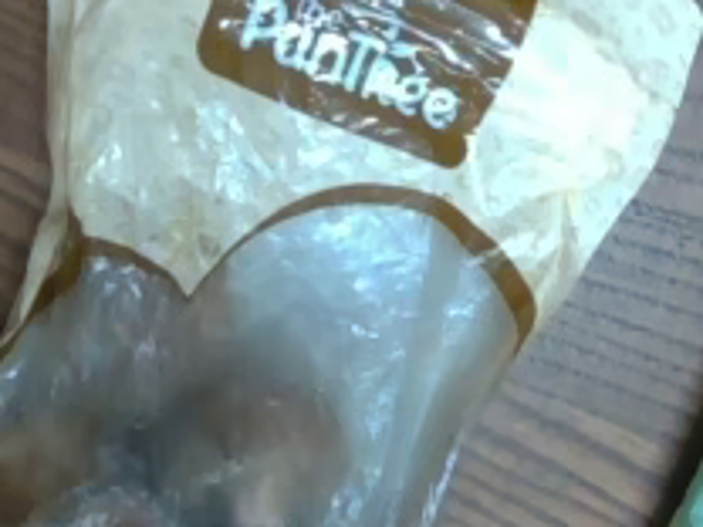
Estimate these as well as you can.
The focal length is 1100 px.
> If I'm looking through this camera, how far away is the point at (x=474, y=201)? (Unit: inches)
10.3 in
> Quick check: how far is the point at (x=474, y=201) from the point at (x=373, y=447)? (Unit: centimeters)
6.2 cm
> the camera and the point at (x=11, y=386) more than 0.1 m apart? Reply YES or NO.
YES
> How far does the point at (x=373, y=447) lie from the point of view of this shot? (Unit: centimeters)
24.9 cm
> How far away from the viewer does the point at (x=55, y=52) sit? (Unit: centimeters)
24.2 cm
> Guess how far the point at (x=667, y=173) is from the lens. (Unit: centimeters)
27.9 cm
